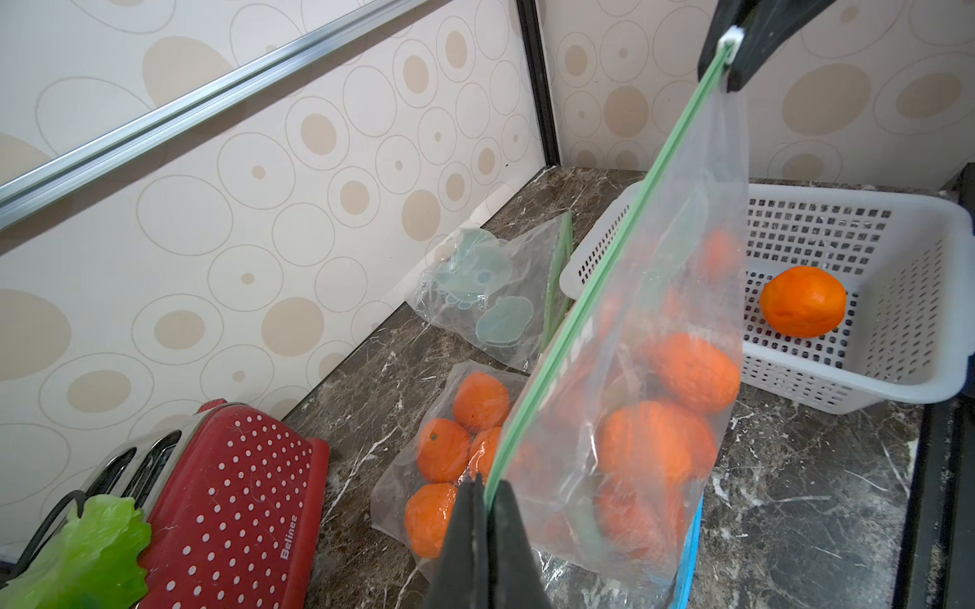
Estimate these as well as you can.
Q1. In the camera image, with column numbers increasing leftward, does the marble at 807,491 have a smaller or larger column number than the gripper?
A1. smaller

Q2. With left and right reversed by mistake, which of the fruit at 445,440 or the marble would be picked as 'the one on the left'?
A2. the marble

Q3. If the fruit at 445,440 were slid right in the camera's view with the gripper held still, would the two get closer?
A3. yes

